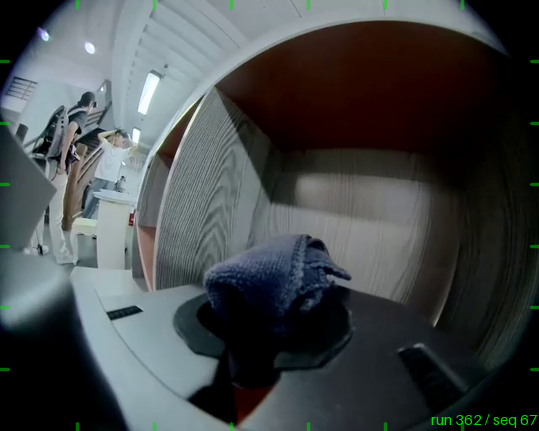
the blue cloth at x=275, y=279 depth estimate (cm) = 5.2
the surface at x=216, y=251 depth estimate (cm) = 12.1
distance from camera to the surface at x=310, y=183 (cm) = 16.3
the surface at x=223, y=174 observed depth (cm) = 11.7
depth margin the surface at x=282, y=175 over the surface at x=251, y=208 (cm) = 3.0
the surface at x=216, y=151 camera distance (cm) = 10.6
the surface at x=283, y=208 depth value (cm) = 17.8
